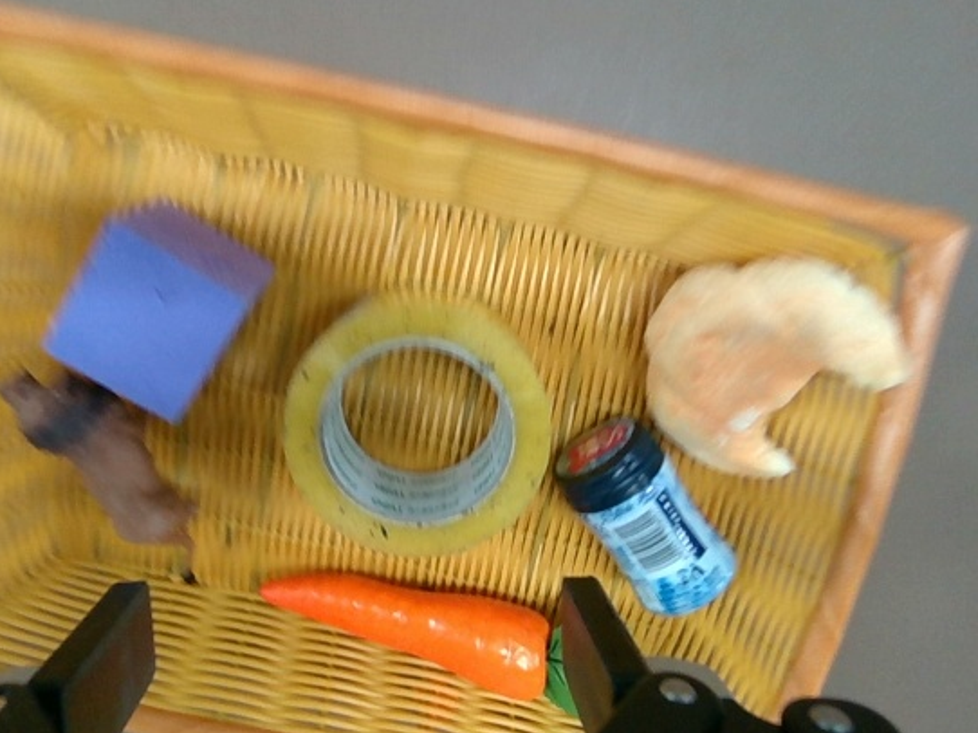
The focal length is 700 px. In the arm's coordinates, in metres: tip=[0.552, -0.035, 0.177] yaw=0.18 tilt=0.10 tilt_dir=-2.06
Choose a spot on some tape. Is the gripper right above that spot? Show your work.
Tape: at (415, 421)
Spot straight below the gripper: (401, 392)
Offset right in the picture ≈ 0.006 m
Offset up in the picture ≈ -0.015 m
Picture right, in the arm's axes = (cos(yaw), sin(yaw)) = (cos(0.18), sin(0.18)) = (0.984, 0.179)
Picture up, in the arm's axes = (-sin(yaw), cos(yaw)) = (-0.179, 0.984)
Move = offset right × picture right + offset up × picture up = 0.006 × (0.984, 0.179) + (-0.015) × (-0.179, 0.984) = (0.009, -0.014) m
New position = tip + move = (0.552, -0.035) + (0.009, -0.014) = (0.561, -0.049) m
Distance to move = √(0.009² + (-0.014)²) = 0.017 m
Lined up (within 0.02 m)? 0.017 < 0.02, so yes
